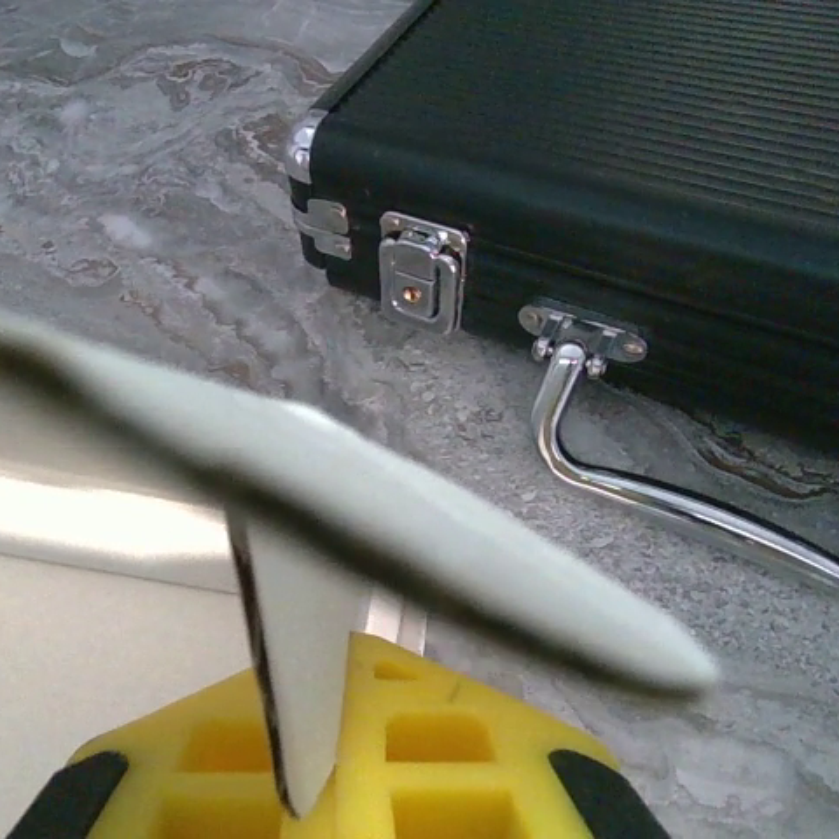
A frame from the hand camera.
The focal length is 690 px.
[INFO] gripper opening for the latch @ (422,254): 2.6 centimeters
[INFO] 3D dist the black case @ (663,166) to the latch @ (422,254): 6.5 centimeters
